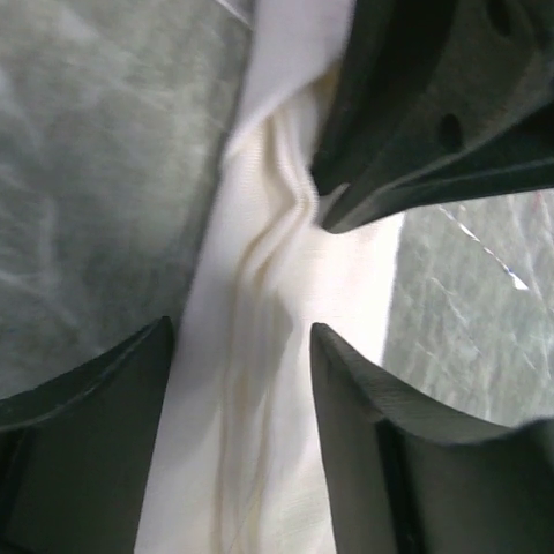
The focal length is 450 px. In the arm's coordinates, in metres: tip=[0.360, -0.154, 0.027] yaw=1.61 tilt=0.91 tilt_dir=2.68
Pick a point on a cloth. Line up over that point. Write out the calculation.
Cloth: at (237, 479)
Spot straight below the gripper: (225, 327)
Error right in the picture ~ 0.005 m
Error up in the picture ~ -0.057 m
Picture right, in the arm's axes = (cos(yaw), sin(yaw)) = (cos(1.61), sin(1.61)) = (-0.039, 0.999)
Picture up, in the arm's axes = (-sin(yaw), cos(yaw)) = (-0.999, -0.039)
Move = error right * picture right + error up * picture up = 0.005 * (-0.039, 0.999) + (-0.057) * (-0.999, -0.039) = (0.057, 0.007) m
Target = tip + move = (0.360, -0.154) + (0.057, 0.007) = (0.417, -0.147) m
Distance to move = sqrt(0.057**2 + 0.007**2) = 0.057 m
Lined up to begin with (within 0.02 m)? 0.057 >= 0.02, so no
